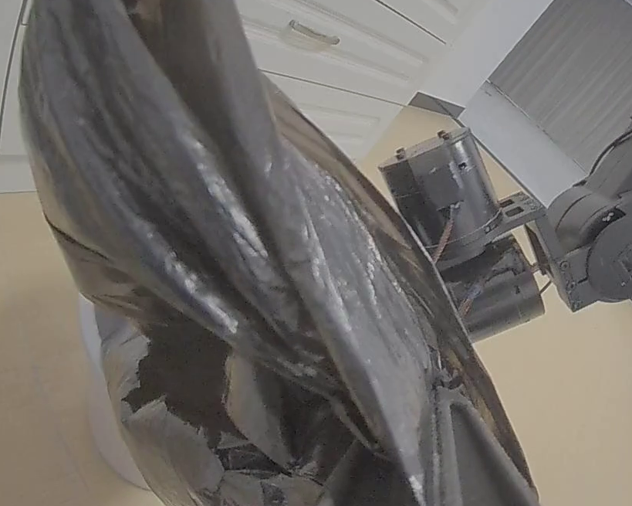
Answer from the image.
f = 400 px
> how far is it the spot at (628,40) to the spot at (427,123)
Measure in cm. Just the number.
491.7
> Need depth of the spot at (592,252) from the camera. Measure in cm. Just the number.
18.0
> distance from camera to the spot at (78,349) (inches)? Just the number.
18.5
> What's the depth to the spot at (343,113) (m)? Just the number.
0.820
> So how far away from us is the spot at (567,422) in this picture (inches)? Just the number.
32.7
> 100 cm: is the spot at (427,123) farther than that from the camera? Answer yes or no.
Yes
